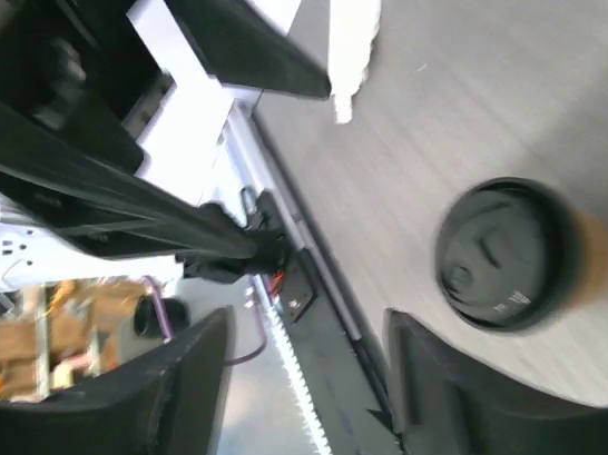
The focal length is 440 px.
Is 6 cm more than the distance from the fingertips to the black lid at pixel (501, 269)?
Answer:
No.
